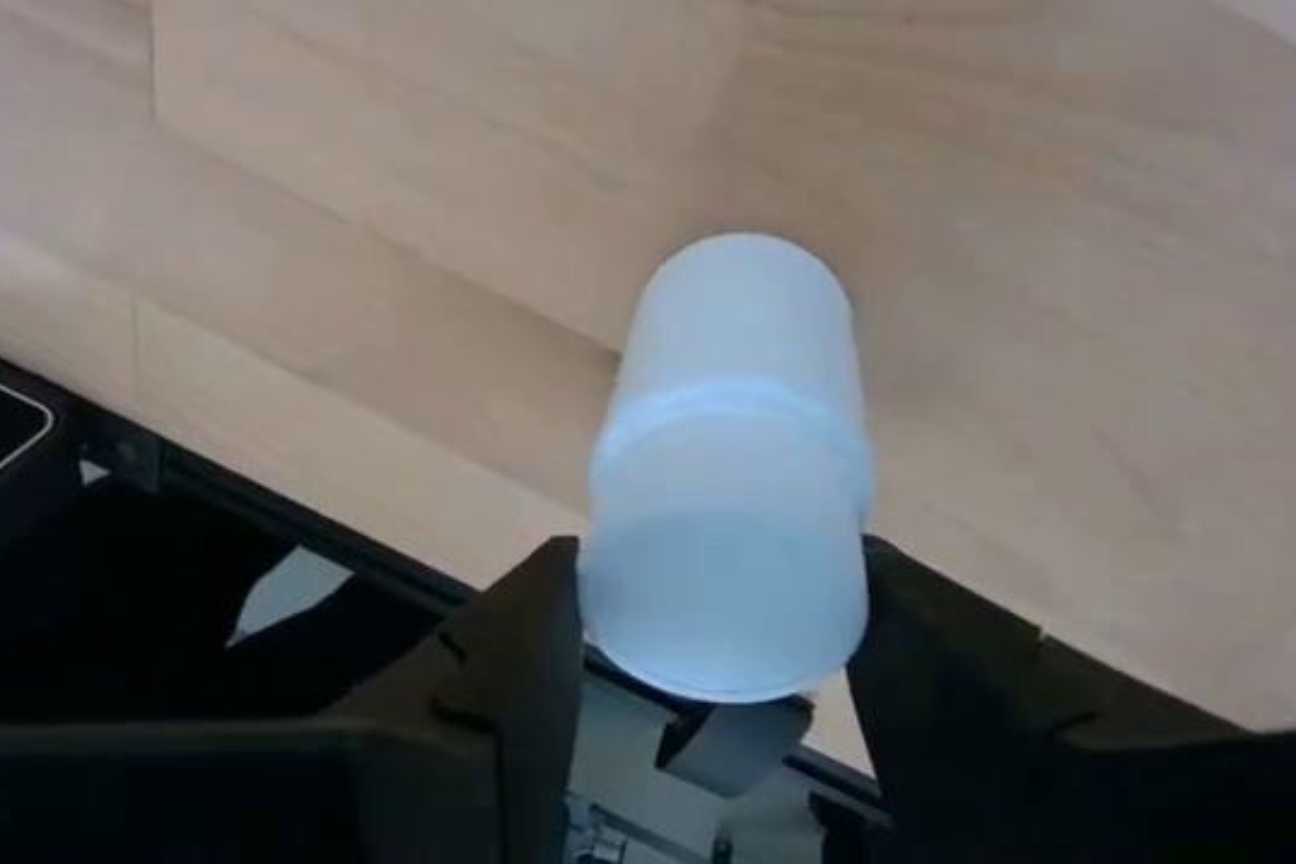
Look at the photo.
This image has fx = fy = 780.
> What's the distance to the bottle near (725, 469) from the camera position? A rough figure will do.
93 mm
> is the bottle near (725, 469) over 90 mm wide
no
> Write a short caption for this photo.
A white cylindrical container between dark gripper jaws at the edge of a light wooden surface.
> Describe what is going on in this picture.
A dark two-fingered gripper has a white, slightly translucent cylindrical container between its jaws. Behind it is a light wooden surface with a dark edge. Past that edge, at the bottom of the view, are dark shapes and some grey areas.
